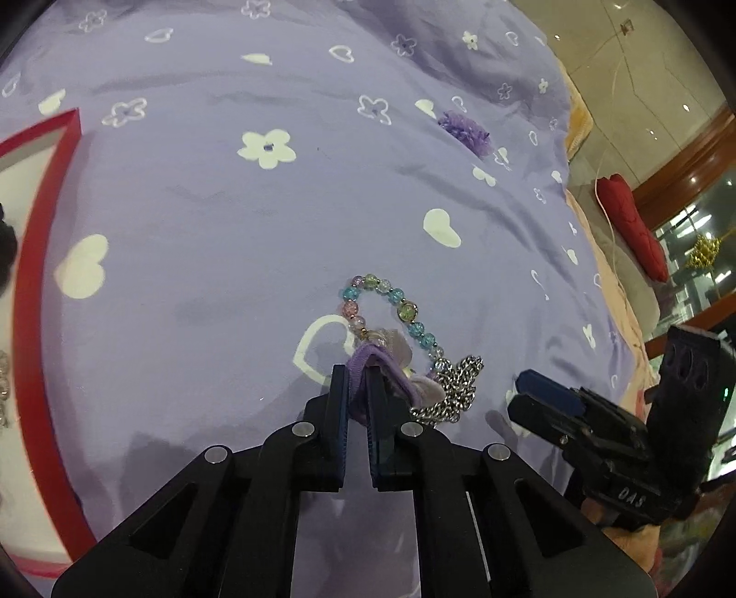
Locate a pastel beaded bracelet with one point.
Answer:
[398, 297]

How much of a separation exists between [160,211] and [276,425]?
128 millimetres

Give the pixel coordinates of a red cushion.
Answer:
(635, 230)

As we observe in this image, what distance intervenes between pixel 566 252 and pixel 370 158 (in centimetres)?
49.0

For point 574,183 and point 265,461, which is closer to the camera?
point 265,461

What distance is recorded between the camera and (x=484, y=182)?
0.276 metres

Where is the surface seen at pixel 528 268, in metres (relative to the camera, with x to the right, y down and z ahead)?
(0.184, -0.037, 0.259)

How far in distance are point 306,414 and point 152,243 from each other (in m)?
0.115

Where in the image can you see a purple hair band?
[364, 364]

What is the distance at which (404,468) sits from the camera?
6.5 cm

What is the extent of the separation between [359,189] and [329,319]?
0.339 ft

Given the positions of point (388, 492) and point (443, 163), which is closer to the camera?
point (388, 492)

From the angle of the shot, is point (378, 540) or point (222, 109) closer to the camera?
point (378, 540)

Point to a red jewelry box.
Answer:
(27, 276)

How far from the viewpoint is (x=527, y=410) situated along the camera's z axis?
0.419ft

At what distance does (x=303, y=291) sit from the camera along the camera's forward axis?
14.3 centimetres

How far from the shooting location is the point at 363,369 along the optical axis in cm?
11.7

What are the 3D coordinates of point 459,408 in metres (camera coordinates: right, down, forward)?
(0.059, 0.060, 0.146)

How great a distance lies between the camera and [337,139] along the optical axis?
0.676ft

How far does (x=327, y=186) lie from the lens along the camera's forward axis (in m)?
0.182

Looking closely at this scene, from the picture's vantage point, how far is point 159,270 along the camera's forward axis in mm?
114
